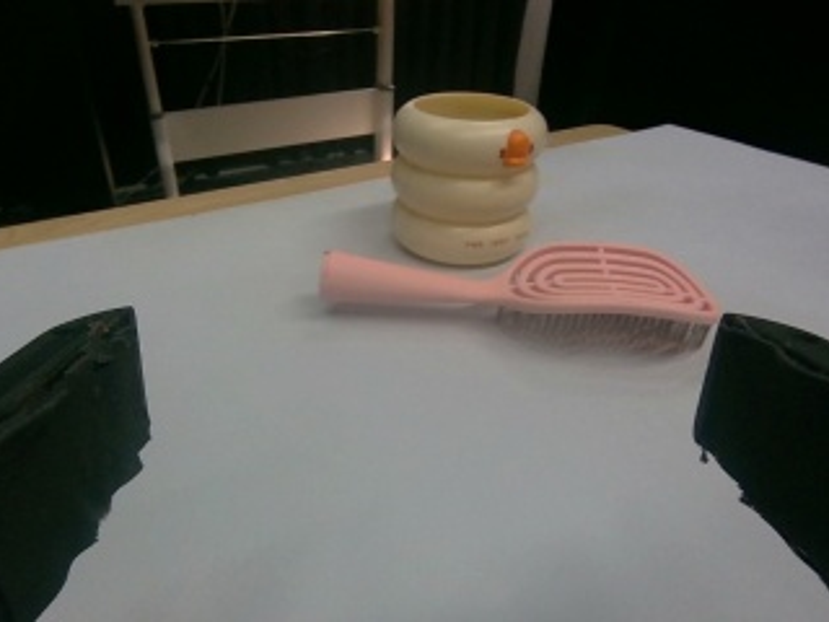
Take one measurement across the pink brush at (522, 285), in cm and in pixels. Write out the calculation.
Real size: about 21.5 cm
Edge pixels: (324, 266), (715, 305)
Apparent size = sqrt((715 - 324)^2 + (305 - 266)^2) = 393 px
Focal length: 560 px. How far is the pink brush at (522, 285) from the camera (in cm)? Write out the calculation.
Distance from the camera = focal length * real size / apparent size = 560 * 21.5 / 393 = 30.6 cm
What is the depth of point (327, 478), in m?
0.24
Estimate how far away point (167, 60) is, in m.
1.67
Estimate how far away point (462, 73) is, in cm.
207.8
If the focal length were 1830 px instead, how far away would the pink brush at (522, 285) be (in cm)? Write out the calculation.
Distance from the camera = focal length * real size / apparent size = 1830 * 21.5 / 393 = 100.1 cm
